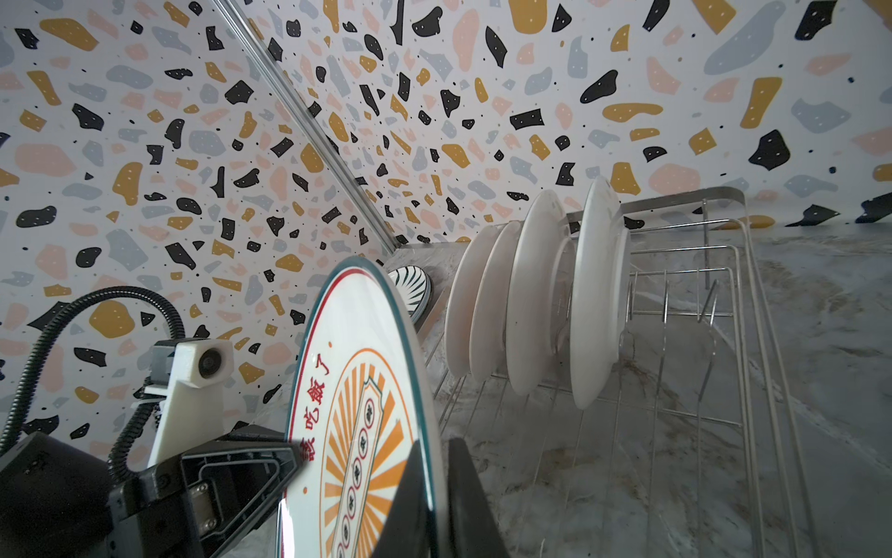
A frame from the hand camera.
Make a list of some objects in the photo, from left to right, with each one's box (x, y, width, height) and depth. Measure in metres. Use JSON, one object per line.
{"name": "white plate", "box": [280, 257, 168, 301], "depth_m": 0.157}
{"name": "white plate", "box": [388, 266, 44, 57], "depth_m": 0.649}
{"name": "metal dish rack", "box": [433, 187, 387, 370], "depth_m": 0.272}
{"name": "white plate", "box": [444, 225, 55, 153], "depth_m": 0.321}
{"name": "white plate", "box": [469, 221, 53, 160], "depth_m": 0.288}
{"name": "white plate", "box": [505, 190, 68, 205], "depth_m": 0.262}
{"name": "white plate", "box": [571, 176, 59, 233], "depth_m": 0.224}

